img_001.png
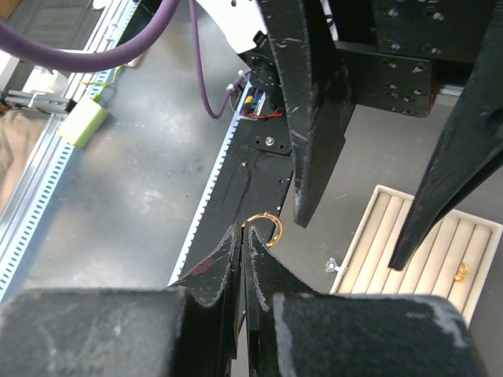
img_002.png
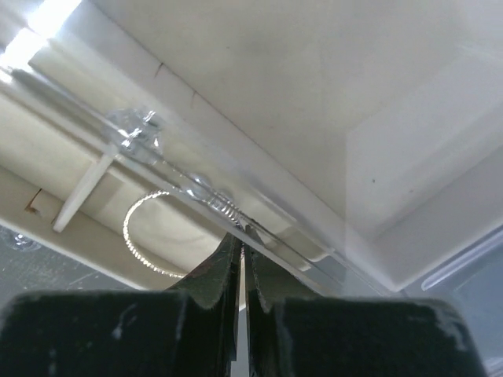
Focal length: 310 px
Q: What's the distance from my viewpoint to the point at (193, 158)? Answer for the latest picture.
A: 150mm.
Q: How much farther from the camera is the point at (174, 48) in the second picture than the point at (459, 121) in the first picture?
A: 23mm.
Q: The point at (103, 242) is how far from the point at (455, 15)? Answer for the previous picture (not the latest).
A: 558mm.
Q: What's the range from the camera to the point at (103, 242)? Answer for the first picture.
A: 529mm.
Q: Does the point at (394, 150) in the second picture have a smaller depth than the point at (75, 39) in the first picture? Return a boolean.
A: True
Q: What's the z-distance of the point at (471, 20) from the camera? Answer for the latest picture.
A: 129mm.
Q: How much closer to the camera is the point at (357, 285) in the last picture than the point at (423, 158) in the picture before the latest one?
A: 177mm.
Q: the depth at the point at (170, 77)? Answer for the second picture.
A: 132mm.
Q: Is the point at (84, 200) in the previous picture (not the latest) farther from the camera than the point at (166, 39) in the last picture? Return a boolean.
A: True
